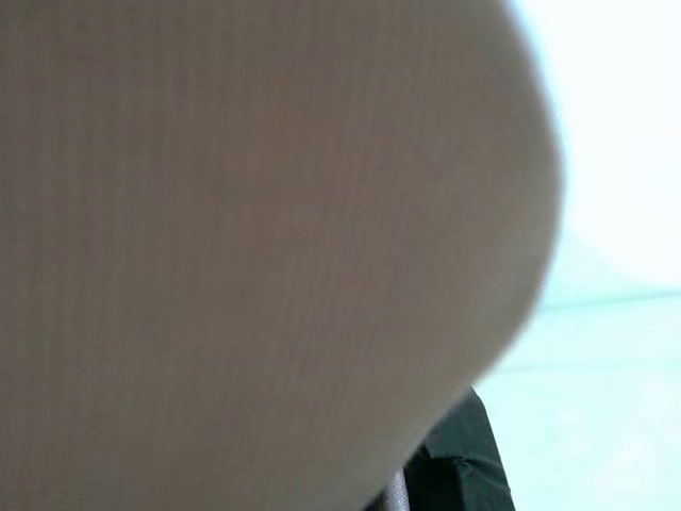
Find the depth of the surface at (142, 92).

2.4 inches

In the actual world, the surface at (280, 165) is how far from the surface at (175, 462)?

3.7 inches

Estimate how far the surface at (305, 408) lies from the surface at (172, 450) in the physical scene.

1.5 inches

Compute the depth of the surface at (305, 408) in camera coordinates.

4.9 inches

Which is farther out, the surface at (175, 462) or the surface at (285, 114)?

the surface at (175, 462)

